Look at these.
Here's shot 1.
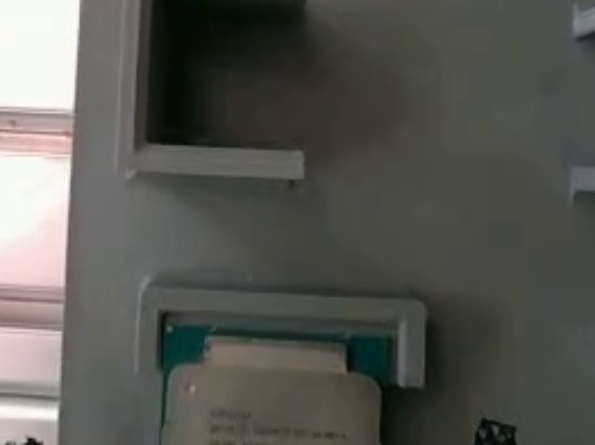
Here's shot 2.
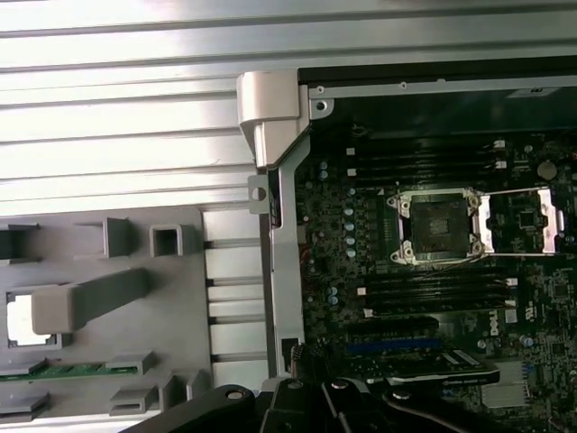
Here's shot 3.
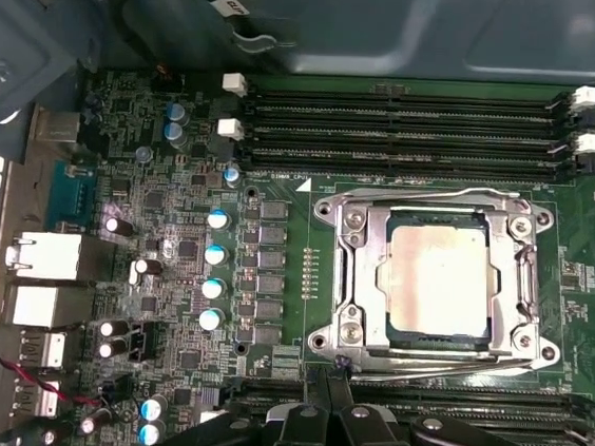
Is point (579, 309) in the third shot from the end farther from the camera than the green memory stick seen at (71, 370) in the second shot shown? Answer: no
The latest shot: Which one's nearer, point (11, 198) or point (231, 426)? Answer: point (231, 426)
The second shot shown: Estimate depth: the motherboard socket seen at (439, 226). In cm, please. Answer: roughly 36 cm
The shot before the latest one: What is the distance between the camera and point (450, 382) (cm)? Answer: roughly 29 cm
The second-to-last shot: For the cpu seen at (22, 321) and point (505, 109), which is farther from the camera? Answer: the cpu seen at (22, 321)
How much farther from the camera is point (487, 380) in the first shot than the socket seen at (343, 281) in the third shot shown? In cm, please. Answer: 3 cm
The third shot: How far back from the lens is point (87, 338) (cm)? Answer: roughly 18 cm
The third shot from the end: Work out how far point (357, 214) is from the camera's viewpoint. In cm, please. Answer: roughly 20 cm
